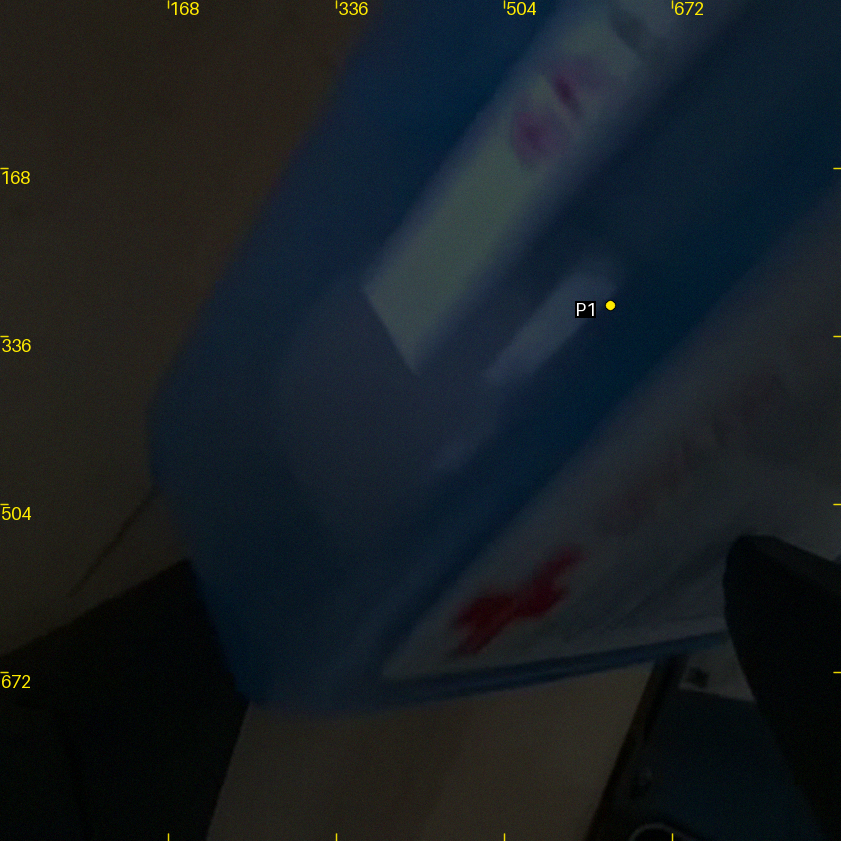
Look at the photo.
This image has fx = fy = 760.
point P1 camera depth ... 62 millimetres
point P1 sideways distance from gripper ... right by 5 millimetres
